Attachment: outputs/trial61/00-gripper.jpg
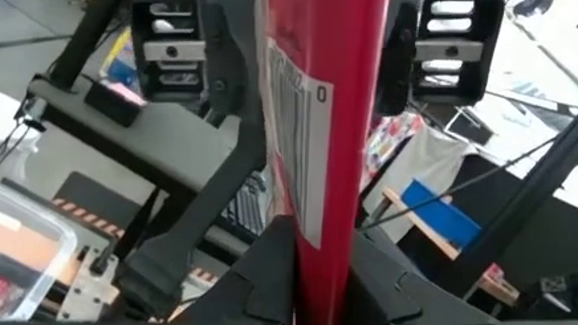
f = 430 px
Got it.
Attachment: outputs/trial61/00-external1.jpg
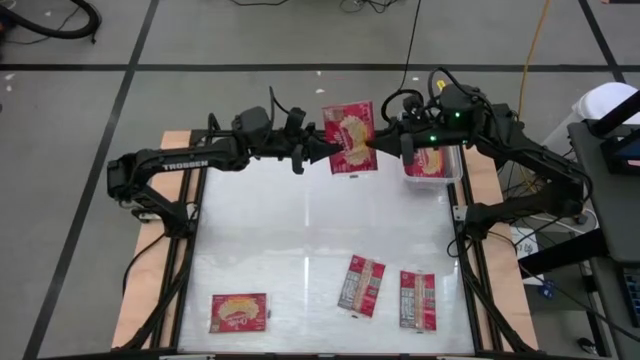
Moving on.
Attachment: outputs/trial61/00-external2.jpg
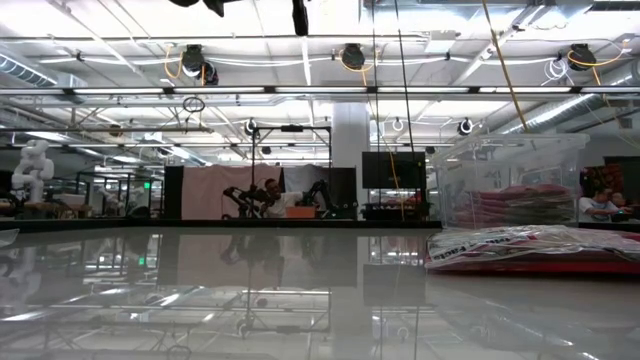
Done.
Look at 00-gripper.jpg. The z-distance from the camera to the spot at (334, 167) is 71 mm.
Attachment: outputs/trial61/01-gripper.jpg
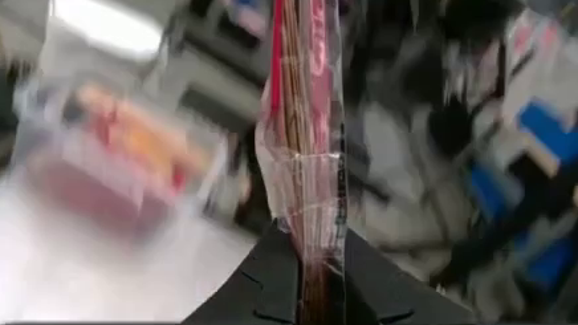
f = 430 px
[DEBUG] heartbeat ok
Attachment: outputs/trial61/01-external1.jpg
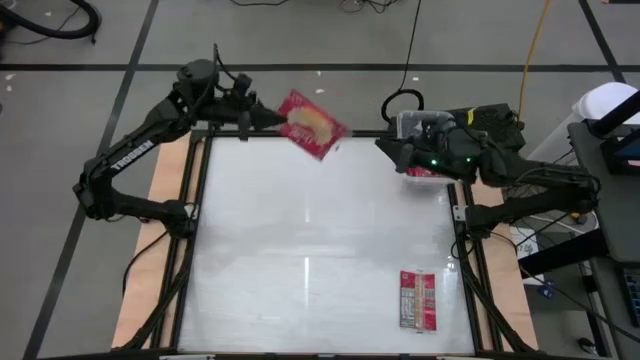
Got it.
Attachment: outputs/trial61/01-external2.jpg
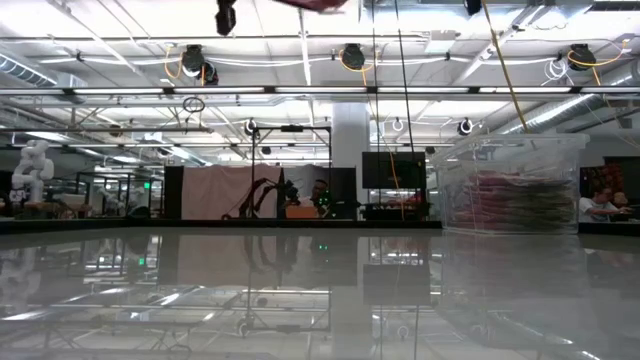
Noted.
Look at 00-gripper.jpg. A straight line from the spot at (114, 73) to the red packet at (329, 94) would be 1016 mm long.
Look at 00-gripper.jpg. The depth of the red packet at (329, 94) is 68 mm.
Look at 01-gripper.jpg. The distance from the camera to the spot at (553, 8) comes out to 3946 mm.
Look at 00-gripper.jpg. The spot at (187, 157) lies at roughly 981 mm from the camera.
